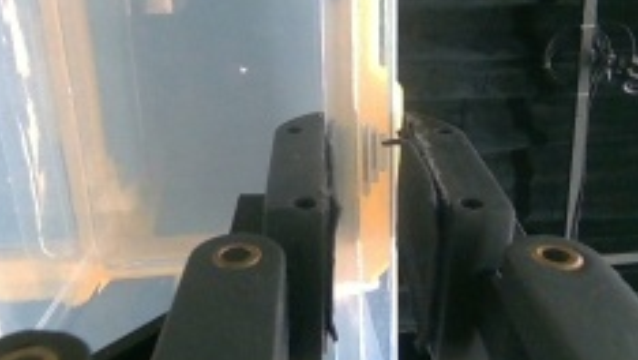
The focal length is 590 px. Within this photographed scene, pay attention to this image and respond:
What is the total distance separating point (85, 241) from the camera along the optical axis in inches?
7.81

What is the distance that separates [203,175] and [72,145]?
43 millimetres

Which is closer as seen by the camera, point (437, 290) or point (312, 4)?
point (437, 290)

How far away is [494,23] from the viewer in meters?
2.02

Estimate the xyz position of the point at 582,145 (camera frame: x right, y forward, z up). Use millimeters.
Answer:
(951, 2140, 125)

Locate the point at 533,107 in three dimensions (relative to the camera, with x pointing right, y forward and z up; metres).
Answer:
(0.762, 2.104, 0.259)

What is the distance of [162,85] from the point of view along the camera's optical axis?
0.19 m

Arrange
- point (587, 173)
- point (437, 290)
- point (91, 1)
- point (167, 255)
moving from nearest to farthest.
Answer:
point (437, 290) < point (91, 1) < point (167, 255) < point (587, 173)

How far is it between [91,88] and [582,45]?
2.12m

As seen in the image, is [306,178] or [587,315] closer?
[587,315]

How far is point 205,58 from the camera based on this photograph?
19.0cm

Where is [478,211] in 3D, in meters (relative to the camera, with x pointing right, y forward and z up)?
(0.021, 0.079, -0.004)

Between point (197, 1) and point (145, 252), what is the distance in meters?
0.09

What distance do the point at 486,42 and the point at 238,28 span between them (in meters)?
1.99

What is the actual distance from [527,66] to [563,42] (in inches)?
5.74

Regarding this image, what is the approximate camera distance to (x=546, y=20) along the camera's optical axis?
202.9cm

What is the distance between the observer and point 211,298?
6.7 centimetres

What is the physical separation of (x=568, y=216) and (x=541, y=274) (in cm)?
232.2

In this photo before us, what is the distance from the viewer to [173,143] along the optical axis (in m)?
0.20

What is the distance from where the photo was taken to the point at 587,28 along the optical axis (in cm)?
200.5

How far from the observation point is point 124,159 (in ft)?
0.64

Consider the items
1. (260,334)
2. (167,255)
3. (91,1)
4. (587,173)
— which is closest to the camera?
(260,334)

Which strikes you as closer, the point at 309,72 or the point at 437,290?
the point at 437,290
